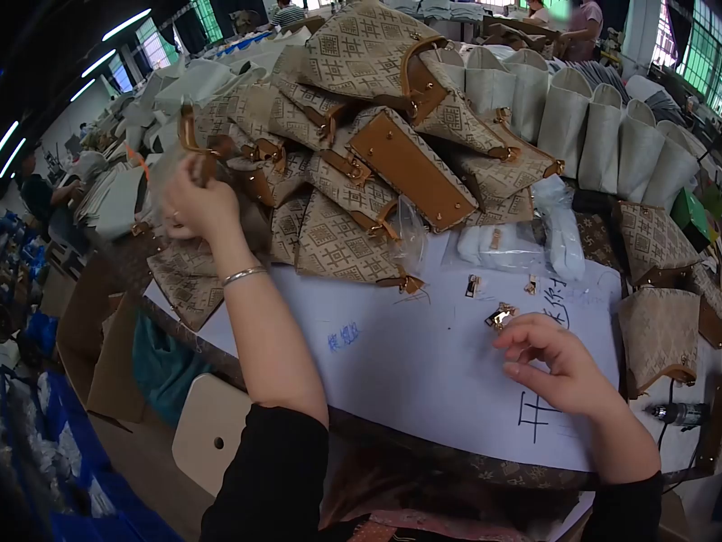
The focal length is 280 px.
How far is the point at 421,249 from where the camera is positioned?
1.312 ft

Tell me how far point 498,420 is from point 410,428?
0.371ft

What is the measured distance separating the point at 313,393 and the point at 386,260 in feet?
0.667

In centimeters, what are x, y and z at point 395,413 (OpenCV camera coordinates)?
(4.1, 17.8, 31.2)

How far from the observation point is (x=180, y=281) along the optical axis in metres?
0.416

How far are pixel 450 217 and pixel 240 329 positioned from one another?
1.025ft

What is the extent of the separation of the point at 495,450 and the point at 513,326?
0.173m

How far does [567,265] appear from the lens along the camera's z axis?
1.111ft

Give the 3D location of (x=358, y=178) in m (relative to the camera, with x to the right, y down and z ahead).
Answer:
(-0.004, -0.123, 0.356)

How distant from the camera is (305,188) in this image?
437 millimetres

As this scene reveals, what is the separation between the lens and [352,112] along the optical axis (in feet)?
1.064

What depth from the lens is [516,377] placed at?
21.3cm

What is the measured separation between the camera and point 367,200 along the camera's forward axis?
35.7 centimetres

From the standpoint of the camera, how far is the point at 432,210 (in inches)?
14.71

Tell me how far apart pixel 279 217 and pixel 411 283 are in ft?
0.724

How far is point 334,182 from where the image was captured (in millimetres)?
353

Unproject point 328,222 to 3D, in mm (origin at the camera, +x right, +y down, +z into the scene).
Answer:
(-44, -65, 369)

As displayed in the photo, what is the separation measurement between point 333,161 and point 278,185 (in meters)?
0.097
